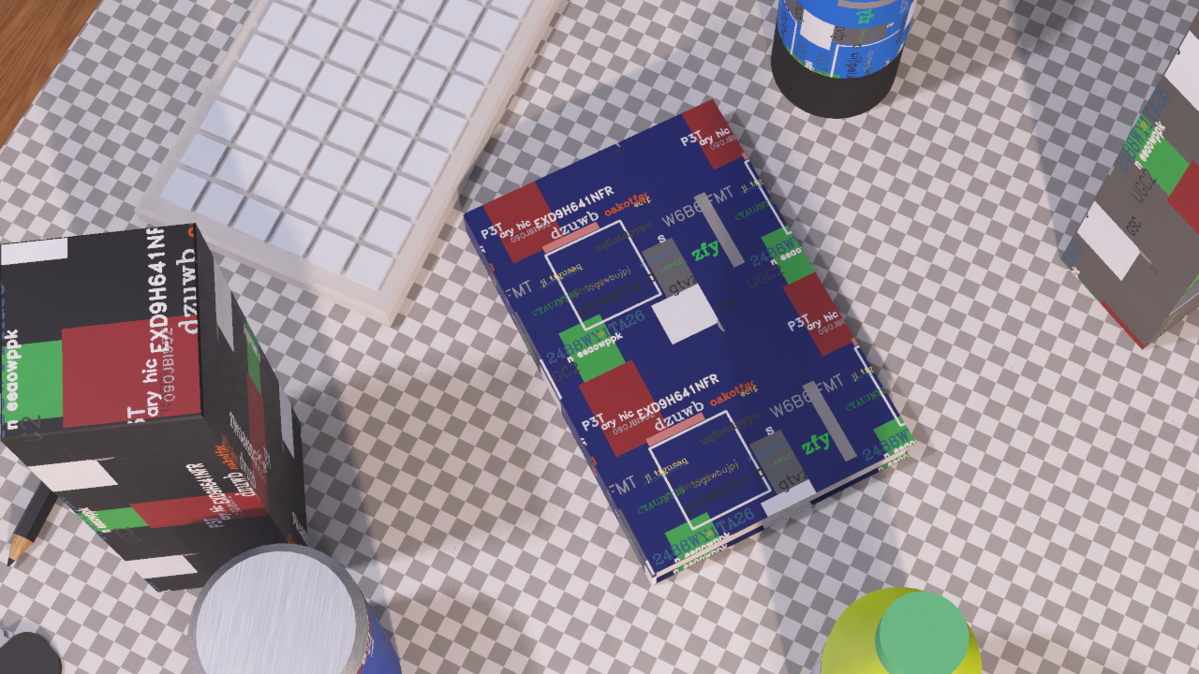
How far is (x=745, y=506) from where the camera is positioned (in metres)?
0.804

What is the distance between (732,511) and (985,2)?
29.0cm

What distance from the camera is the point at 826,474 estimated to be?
809mm

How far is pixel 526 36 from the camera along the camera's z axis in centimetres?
89.3

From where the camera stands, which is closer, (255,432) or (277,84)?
(255,432)

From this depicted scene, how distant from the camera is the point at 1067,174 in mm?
880

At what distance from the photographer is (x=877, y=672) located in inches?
25.85

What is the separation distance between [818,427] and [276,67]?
305mm

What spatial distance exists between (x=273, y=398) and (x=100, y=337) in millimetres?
154

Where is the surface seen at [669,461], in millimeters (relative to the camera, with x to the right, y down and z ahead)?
(30, 54, 812)

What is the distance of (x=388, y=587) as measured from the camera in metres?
0.816

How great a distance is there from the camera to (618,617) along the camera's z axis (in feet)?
2.657

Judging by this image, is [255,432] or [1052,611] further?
[1052,611]

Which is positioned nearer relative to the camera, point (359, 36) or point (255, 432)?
point (255, 432)

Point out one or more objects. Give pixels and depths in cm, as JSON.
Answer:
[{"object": "book", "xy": [686, 340], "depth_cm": 83.1}]

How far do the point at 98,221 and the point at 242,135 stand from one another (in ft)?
0.256

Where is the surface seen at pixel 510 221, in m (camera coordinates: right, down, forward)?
(-0.040, -0.052, 0.852)

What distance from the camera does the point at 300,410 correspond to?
84.4 centimetres
